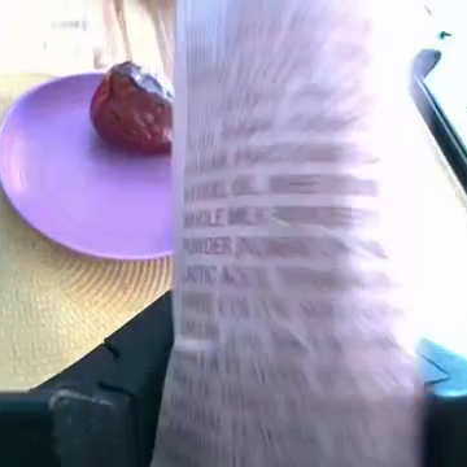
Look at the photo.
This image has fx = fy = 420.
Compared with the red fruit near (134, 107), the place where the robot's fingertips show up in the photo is lower.
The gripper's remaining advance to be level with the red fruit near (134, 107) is 26.1 cm.
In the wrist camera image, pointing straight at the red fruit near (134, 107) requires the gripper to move up.
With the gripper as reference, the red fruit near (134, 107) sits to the left.
